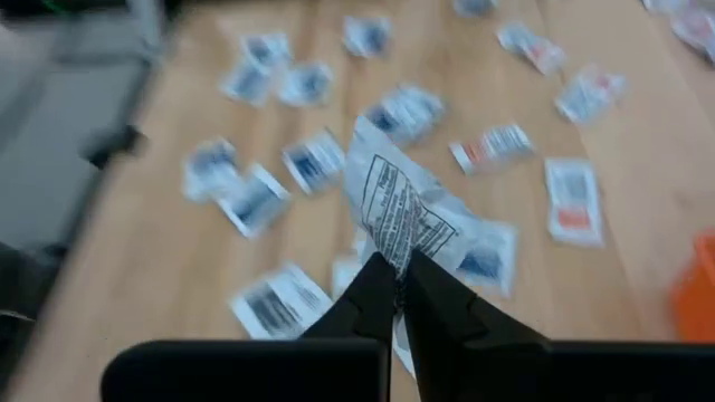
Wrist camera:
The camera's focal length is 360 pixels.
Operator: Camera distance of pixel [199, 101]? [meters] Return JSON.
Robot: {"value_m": 0.376}
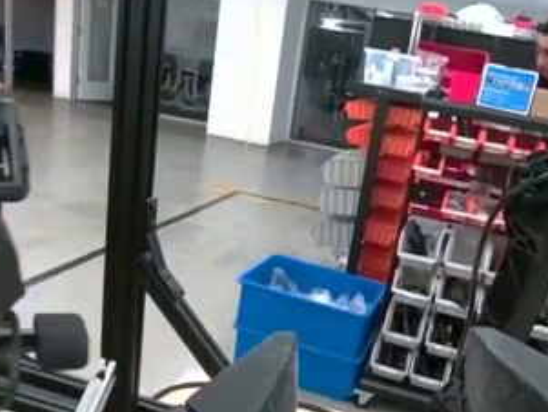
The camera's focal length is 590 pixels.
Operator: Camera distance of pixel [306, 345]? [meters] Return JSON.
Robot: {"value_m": 2.460}
